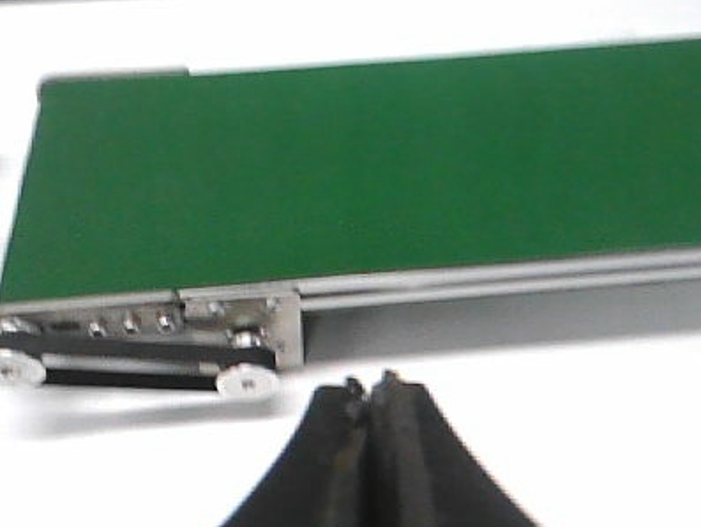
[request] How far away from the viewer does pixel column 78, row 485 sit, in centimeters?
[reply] Around 39.1 centimeters.
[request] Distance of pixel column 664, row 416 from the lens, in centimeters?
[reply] Around 40.9 centimeters.
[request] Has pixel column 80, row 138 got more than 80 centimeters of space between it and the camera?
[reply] No.
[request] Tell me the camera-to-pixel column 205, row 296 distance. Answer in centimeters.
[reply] Around 37.1 centimeters.
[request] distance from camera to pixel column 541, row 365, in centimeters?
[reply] Around 42.6 centimeters.
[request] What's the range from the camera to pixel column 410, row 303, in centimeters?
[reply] Around 44.9 centimeters.
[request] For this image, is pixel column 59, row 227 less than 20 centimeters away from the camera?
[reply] No.
